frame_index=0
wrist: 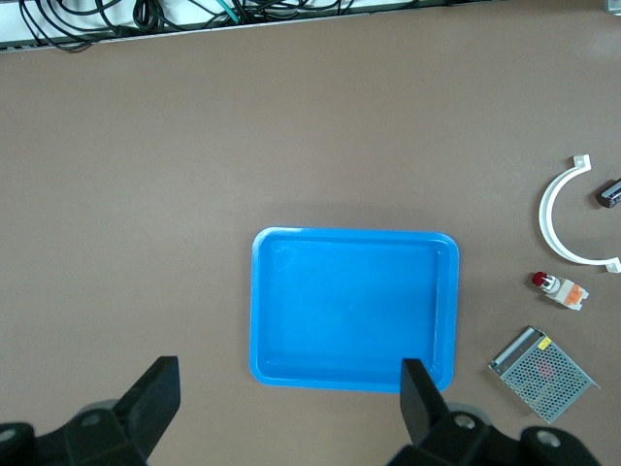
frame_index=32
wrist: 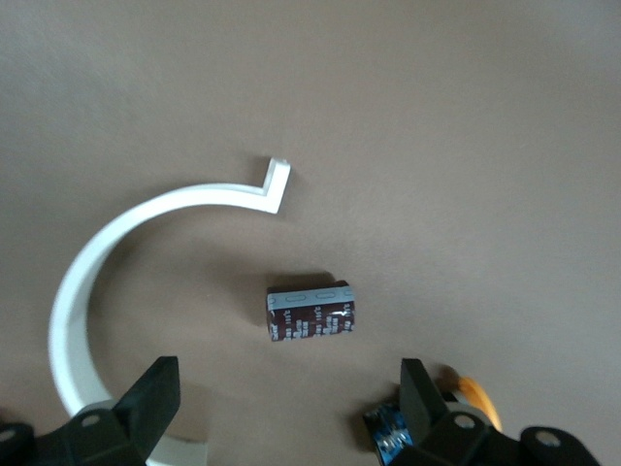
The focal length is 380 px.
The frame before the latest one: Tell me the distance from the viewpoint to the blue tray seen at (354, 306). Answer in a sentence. The distance between the camera and the blue tray seen at (354, 306) comes out to 638 mm.
